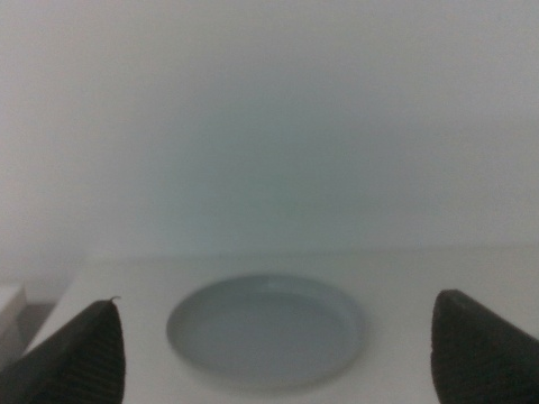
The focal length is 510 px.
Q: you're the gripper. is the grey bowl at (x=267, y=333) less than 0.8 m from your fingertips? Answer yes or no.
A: yes
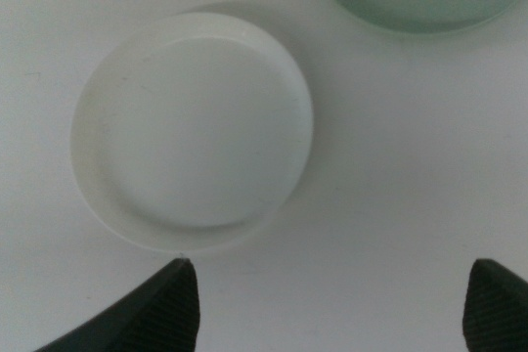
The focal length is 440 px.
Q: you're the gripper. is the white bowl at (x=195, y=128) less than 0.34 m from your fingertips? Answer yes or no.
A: yes
